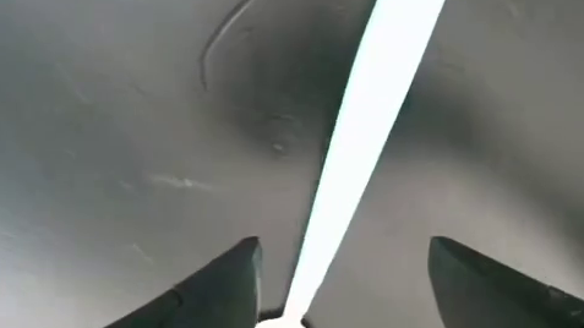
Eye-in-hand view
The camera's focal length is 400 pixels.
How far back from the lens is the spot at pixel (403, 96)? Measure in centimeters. 13.3
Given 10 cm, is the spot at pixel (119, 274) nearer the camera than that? nope
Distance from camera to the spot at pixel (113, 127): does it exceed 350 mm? nope
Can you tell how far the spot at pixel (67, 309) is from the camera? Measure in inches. 7.2
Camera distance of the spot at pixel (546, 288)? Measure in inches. 2.8
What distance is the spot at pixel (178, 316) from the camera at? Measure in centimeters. 6.4
